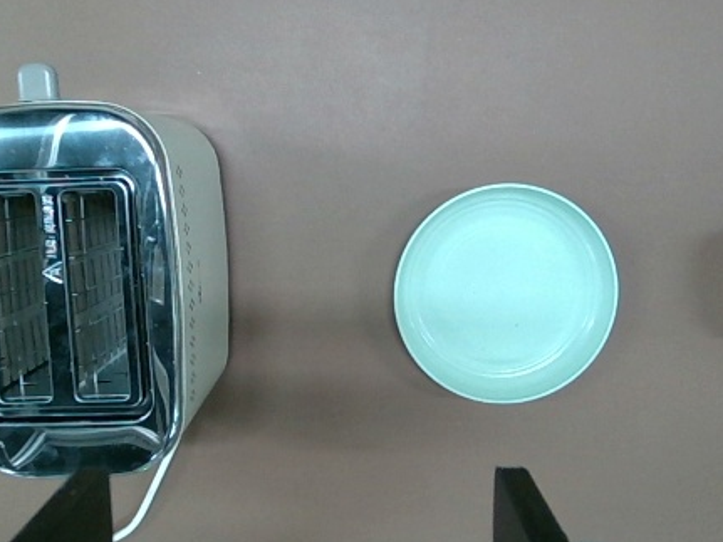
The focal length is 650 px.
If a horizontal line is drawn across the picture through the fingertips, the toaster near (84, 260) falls above it.
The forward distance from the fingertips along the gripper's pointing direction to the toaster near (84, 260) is 29 cm.
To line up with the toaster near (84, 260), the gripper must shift left.
